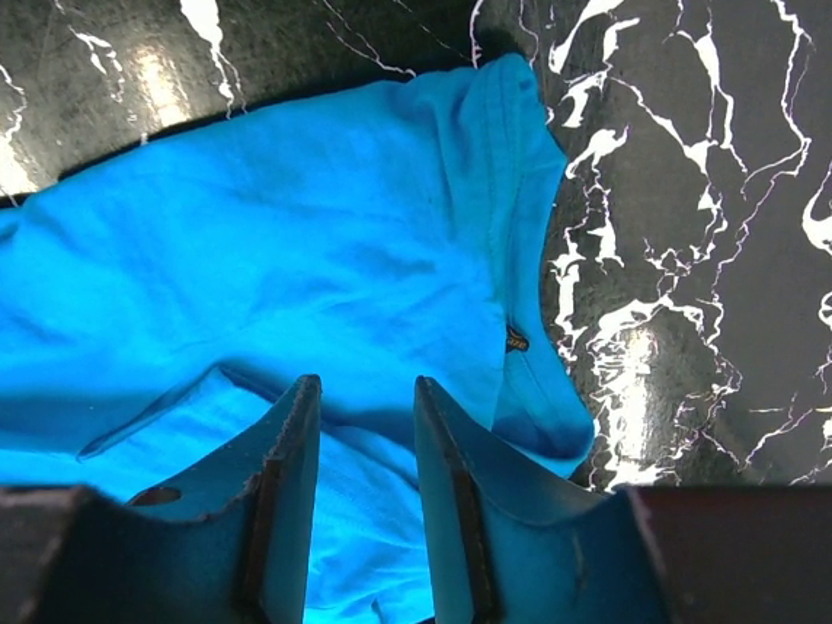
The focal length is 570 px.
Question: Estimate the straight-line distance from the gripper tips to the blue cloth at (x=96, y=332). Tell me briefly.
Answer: Looks like 13.9 cm.

